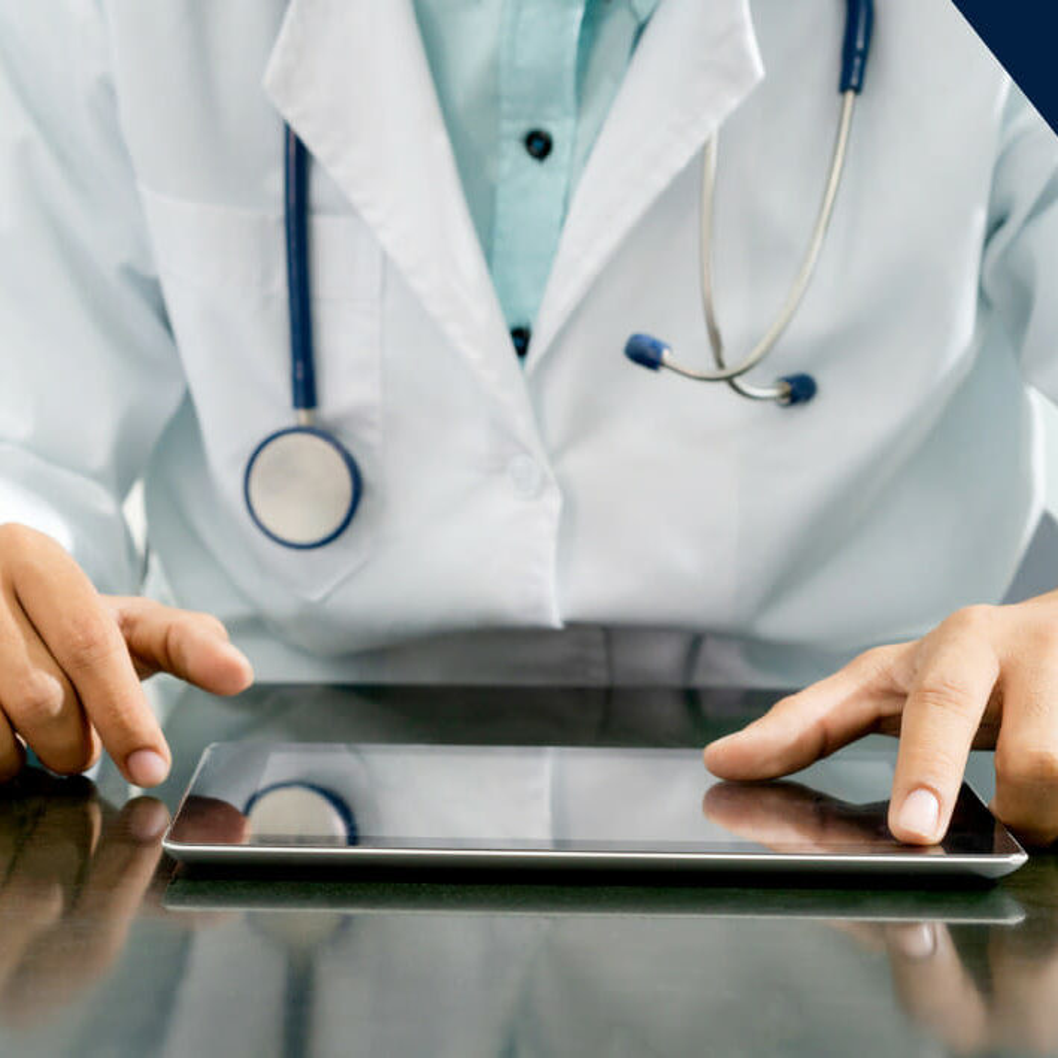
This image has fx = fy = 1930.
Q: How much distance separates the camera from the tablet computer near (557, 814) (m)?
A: Around 0.55 m
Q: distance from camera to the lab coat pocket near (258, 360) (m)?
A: Around 0.76 m
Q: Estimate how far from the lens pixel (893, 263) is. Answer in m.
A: Around 0.74 m
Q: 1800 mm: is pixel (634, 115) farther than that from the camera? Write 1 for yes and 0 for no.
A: 0
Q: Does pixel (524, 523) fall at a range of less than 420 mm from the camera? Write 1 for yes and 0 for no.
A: 0
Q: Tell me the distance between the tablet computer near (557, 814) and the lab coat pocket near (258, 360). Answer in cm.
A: Around 28 cm
